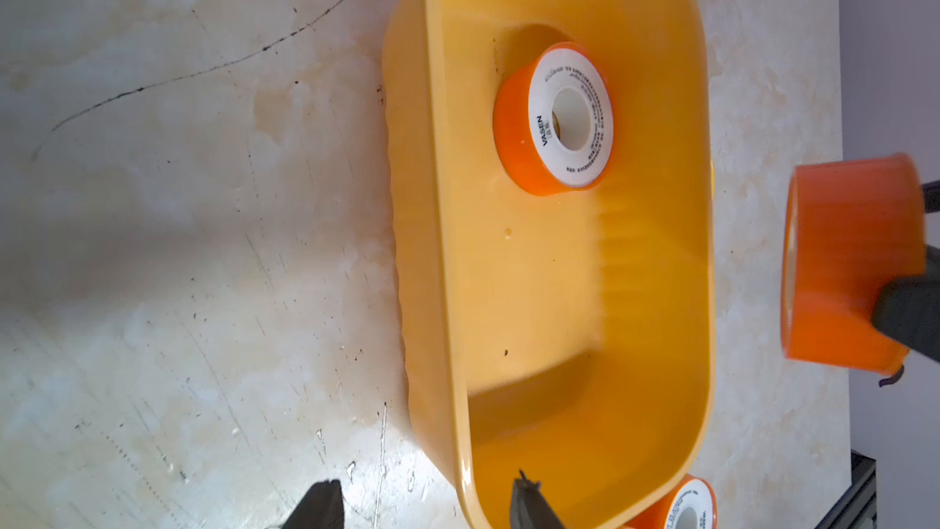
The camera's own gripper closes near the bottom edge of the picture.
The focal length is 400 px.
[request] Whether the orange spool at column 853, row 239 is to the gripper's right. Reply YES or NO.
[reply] YES.
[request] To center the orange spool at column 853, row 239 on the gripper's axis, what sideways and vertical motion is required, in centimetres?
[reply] Right by 13.3 centimetres / up by 4.3 centimetres.
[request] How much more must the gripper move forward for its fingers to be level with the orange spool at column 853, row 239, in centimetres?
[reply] 5.2 centimetres.
